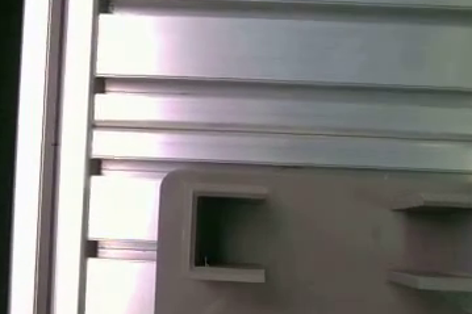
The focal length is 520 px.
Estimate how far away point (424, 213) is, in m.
0.240
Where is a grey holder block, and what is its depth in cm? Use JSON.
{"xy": [452, 231], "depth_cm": 23.2}
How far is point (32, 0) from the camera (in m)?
0.256
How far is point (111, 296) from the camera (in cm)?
25.3
